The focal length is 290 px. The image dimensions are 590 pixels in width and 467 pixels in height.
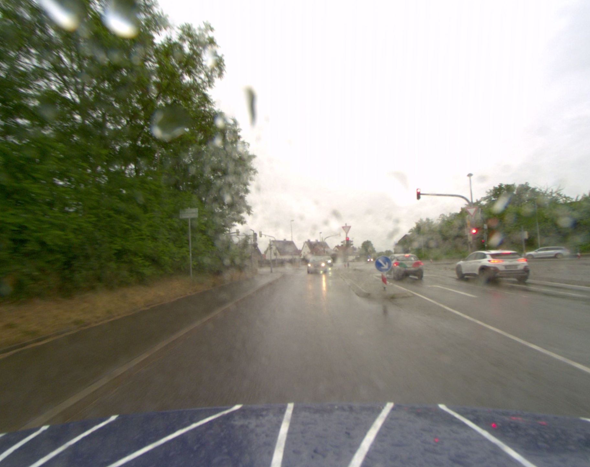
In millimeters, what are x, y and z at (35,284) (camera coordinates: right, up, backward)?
(-5337, -1065, -5903)

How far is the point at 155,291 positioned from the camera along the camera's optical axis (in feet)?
33.3

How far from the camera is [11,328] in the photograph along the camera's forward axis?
5.17 meters

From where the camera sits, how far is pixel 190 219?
1295 cm

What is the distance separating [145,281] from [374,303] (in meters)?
7.83

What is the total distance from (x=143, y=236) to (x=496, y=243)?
55.0 metres

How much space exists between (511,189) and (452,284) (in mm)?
55691

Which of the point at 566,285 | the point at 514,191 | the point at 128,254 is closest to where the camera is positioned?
the point at 128,254

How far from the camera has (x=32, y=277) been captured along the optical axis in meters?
5.98

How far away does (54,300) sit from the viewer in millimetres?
6454

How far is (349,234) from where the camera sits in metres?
25.9

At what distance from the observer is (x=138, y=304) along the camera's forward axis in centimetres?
847

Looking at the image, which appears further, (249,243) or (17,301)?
(249,243)

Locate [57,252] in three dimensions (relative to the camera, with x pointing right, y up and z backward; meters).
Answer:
(-5.26, -0.44, -6.42)

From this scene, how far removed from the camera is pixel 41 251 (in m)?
6.18

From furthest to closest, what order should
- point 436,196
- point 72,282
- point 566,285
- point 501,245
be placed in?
point 501,245, point 436,196, point 566,285, point 72,282

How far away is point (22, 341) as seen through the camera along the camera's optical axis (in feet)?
16.1

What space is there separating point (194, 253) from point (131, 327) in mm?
6988

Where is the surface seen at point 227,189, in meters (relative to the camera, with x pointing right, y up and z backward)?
(-4.06, 2.58, -17.82)

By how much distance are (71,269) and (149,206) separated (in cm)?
469

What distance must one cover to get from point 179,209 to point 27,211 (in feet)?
28.0

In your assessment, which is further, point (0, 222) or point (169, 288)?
point (169, 288)
